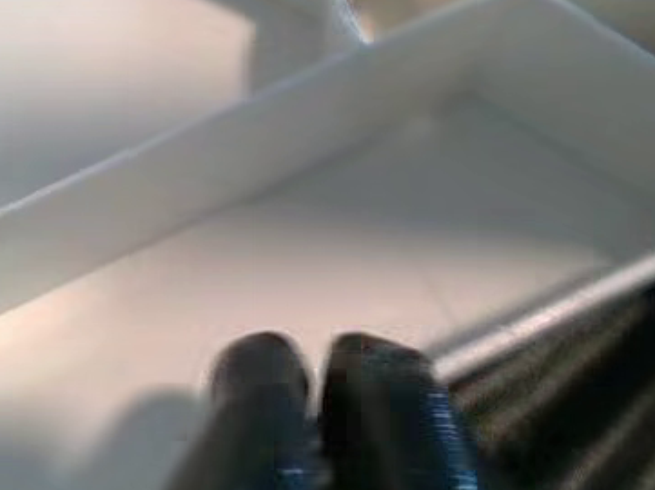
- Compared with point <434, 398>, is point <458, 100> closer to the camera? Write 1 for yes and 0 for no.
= 0
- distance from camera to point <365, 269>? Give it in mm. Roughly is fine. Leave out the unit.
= 149
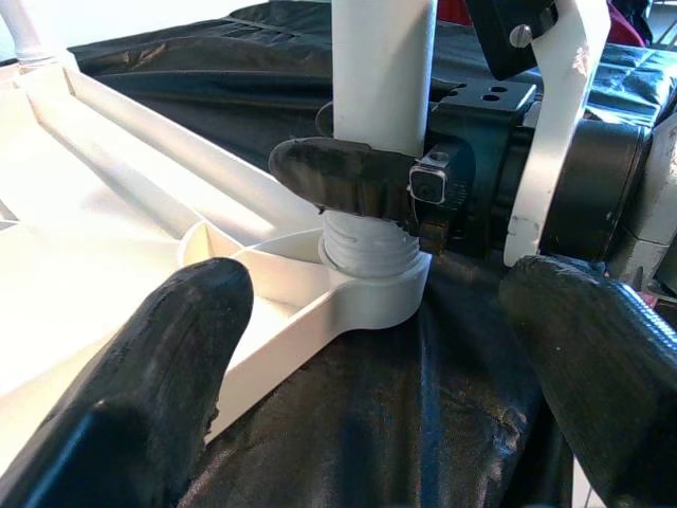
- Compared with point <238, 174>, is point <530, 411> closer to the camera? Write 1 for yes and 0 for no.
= 1
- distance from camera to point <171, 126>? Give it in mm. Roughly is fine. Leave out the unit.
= 285
